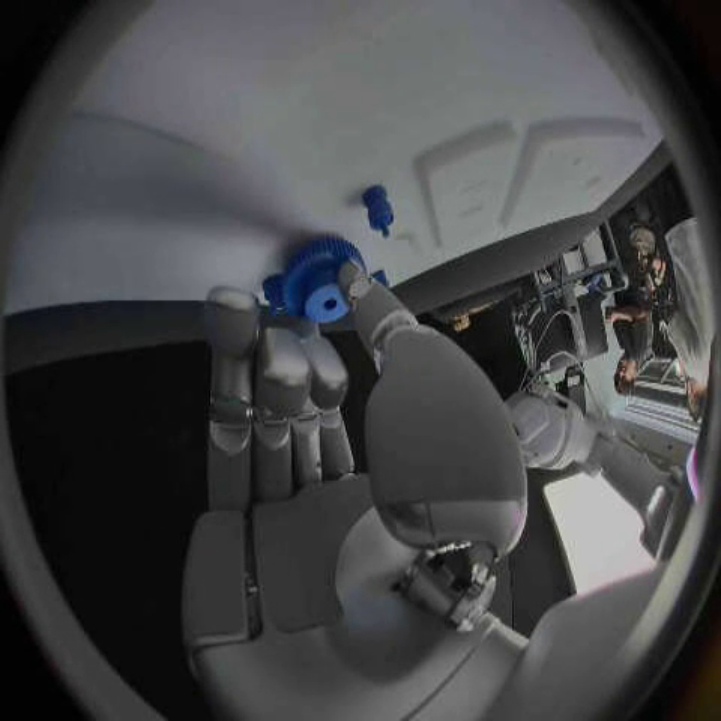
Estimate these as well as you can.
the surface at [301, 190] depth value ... 3.1 inches
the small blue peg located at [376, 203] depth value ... 3.5 inches
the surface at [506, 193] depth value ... 3.8 inches
